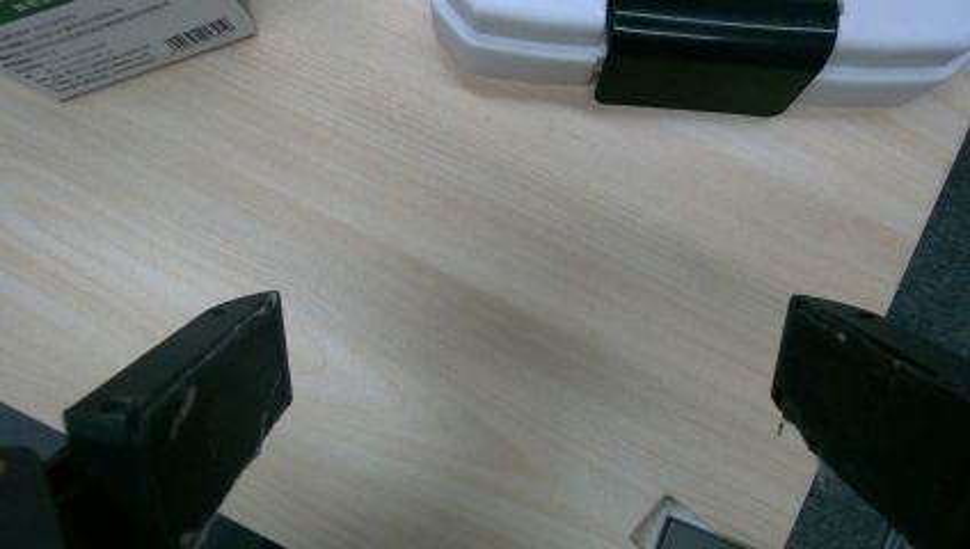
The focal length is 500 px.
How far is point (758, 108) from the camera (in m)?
0.169
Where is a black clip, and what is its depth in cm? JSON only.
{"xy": [714, 56], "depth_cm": 15.1}
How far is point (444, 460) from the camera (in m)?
0.168
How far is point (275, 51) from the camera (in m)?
0.177
